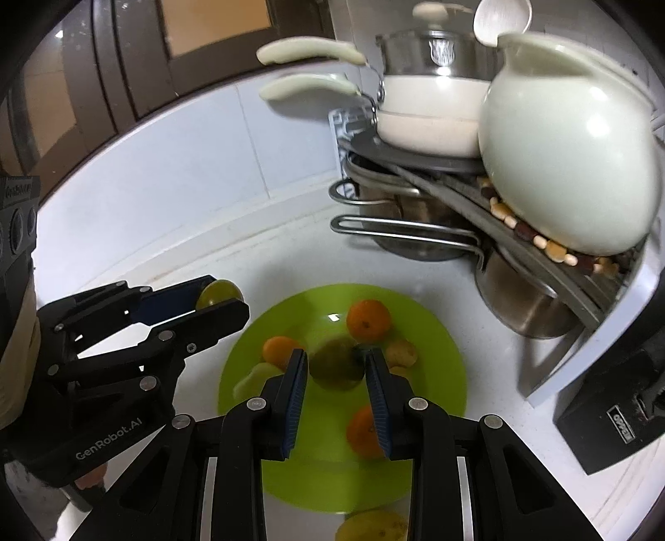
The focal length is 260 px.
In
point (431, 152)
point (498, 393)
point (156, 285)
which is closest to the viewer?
point (498, 393)

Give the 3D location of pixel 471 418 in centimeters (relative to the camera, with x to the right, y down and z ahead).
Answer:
(11.8, 11.5, 18.0)

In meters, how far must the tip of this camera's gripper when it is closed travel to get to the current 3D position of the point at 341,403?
0.10

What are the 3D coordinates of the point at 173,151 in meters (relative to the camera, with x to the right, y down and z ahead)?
(-0.241, -0.198, 0.282)

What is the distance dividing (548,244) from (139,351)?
9.03 inches

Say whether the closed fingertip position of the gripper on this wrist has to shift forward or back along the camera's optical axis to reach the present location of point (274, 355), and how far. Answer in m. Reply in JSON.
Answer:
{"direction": "forward", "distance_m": 0.090}

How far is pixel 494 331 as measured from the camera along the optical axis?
23.3 centimetres

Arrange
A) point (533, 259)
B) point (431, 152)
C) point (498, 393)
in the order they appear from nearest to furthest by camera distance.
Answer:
point (533, 259)
point (498, 393)
point (431, 152)

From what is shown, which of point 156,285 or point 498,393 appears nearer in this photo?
point 498,393

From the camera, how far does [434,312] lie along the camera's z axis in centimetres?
26.3

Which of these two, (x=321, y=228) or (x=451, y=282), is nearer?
(x=451, y=282)

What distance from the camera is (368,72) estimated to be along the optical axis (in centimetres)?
30.0

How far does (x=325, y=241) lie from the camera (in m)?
0.37

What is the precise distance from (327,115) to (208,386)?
1.331 ft

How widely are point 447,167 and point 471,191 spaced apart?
3.7cm

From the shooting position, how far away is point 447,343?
0.21 m

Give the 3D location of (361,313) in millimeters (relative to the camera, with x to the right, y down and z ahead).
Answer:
(22, 25, 226)

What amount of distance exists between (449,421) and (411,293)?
0.747ft

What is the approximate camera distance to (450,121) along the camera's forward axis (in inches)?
7.36

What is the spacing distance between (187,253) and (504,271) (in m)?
0.45

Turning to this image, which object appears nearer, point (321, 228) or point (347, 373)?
point (347, 373)

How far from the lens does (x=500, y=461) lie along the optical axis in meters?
0.05

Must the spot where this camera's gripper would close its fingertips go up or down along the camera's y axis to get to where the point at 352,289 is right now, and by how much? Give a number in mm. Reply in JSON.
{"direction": "up", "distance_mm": 33}

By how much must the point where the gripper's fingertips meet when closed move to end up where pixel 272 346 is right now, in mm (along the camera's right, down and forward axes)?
(-60, 18, 94)

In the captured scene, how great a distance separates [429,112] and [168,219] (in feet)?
1.32

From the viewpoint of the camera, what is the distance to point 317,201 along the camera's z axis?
16.59 inches

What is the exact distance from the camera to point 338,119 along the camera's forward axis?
1.032ft
